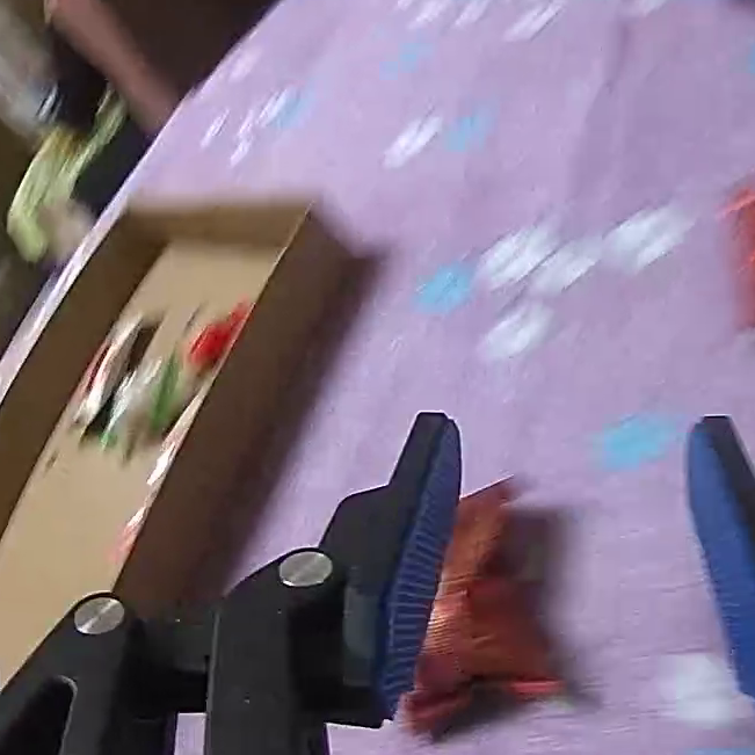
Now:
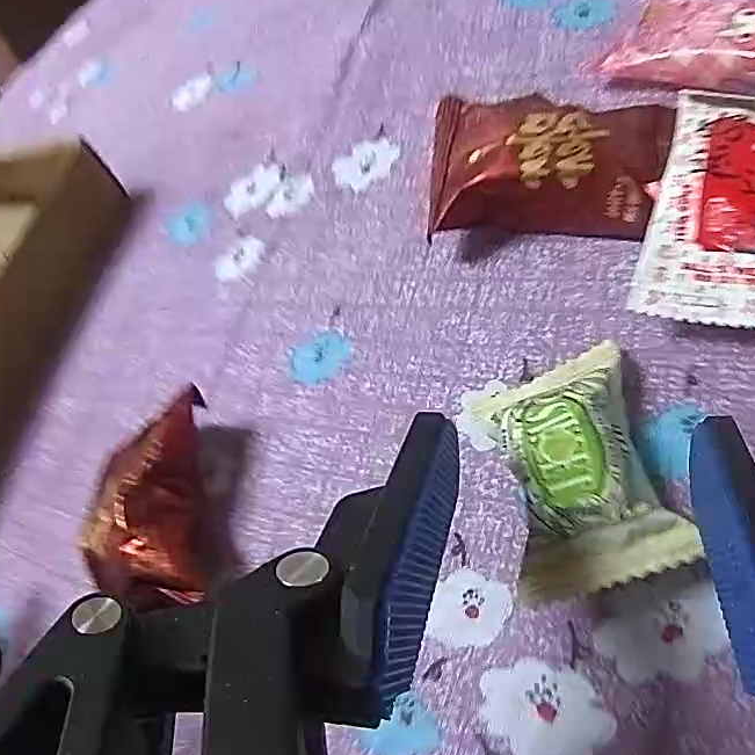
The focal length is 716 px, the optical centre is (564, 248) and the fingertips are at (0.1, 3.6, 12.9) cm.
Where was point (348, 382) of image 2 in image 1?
[667, 468]
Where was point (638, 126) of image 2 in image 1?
out of view
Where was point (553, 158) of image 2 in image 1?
out of view
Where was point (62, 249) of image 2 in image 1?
[299, 308]
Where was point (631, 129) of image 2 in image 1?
out of view
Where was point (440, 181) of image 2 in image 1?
[754, 268]
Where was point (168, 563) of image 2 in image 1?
[511, 657]
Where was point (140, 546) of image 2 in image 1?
[486, 642]
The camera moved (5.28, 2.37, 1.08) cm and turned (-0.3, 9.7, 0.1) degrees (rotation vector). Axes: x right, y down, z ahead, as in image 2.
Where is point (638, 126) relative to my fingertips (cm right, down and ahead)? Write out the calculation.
Match in image 1: out of view, so can't triangulate
Depth by eye ≈ 18.4 cm
Right of the camera = (x - centre x) × depth / focal length = (638 - 564) × 18.4 / 716 = 1.9 cm
Down from the camera = (y - centre y) × depth / focal length = (126 - 248) × 18.4 / 716 = -3.1 cm
Offset = (right, down, depth) - fingertips = (1.9, -3.1, 18.4) - (0.1, 3.6, 12.9) = (1.8, -6.7, 5.5) cm
Is that point where the fingertips would close? no
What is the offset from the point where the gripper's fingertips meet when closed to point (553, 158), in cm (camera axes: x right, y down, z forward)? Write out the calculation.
Match in image 1: out of view, so can't triangulate
Depth by eye ≈ 17.6 cm
Right of the camera = (x - centre x) × depth / focal length = (553 - 564) × 17.6 / 716 = -0.3 cm
Down from the camera = (y - centre y) × depth / focal length = (158 - 248) × 17.6 / 716 = -2.2 cm
Offset = (right, down, depth) - fingertips = (-0.3, -2.2, 17.6) - (0.1, 3.6, 12.9) = (-0.4, -5.8, 4.7) cm
Is that point where the fingertips would close? no
